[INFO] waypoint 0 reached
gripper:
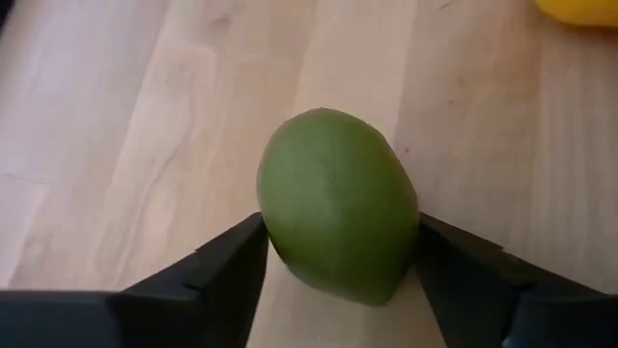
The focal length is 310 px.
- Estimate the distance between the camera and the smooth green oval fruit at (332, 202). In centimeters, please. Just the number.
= 7.6
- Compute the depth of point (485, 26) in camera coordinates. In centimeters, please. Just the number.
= 12.0
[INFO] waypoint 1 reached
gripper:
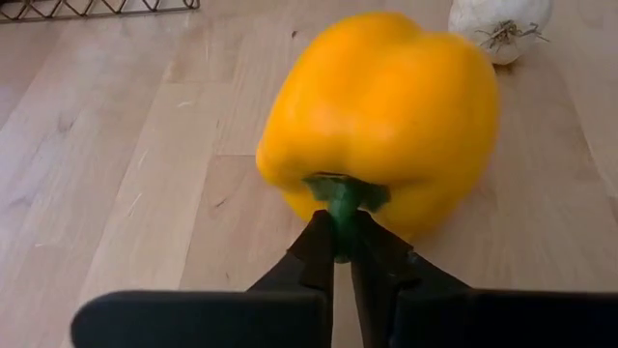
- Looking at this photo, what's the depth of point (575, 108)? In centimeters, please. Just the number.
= 15.7
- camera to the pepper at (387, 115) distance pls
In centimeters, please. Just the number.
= 8.1
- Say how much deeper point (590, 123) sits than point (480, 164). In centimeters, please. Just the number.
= 5.5
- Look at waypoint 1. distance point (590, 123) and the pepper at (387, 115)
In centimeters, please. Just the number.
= 13.8
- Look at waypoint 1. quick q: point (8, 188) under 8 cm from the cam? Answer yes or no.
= no
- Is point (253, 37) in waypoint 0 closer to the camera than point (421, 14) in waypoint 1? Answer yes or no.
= yes
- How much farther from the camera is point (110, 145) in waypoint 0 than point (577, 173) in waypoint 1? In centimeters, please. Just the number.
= 2.6
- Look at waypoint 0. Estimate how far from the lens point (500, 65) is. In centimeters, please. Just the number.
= 11.5
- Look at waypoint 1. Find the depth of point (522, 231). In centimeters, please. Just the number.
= 13.2
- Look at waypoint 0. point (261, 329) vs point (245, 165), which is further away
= point (245, 165)
